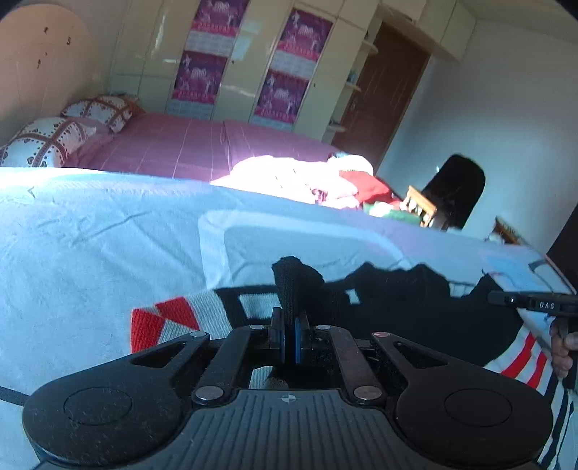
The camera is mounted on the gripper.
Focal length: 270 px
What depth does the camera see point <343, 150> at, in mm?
It's 3227 millimeters away.
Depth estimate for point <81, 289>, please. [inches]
Around 5.3 inches.
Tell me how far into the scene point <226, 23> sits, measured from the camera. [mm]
That's 1566 millimeters.
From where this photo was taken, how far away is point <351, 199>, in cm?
Roughly 115.0 centimeters.
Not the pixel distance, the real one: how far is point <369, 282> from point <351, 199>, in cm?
I'd say 96.7 centimeters.
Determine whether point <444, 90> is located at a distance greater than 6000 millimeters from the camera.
No
